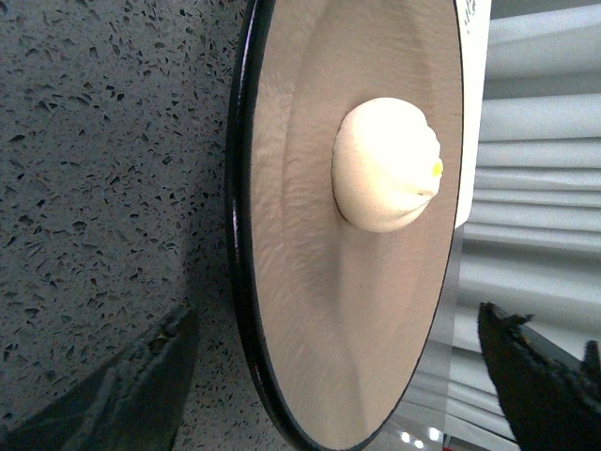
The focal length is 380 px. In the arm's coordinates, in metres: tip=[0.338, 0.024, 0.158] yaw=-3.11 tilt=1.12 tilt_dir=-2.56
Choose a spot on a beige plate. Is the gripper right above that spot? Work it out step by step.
Beige plate: at (347, 298)
Where the gripper would land: (182, 291)
Error right in the image ~ 0.081 m
Error up in the image ~ -0.014 m
Image right, in the arm's axes = (cos(yaw), sin(yaw)) = (cos(-3.11), sin(-3.11)) = (-1.000, -0.032)
Image up, in the arm's axes = (-sin(yaw), cos(yaw)) = (0.032, -1.000)
Move = error right * image right + error up * image up = 0.081 * (-1.000, -0.032) + (-0.014) * (0.032, -1.000) = (-0.081, 0.011) m
Target = tip + move = (0.338, 0.024) + (-0.081, 0.011) = (0.257, 0.035) m
Length of the move = sqrt((-0.081)**2 + 0.011**2) = 0.082 m
Lined up (within 0.02 m)? 0.082 >= 0.02, so no
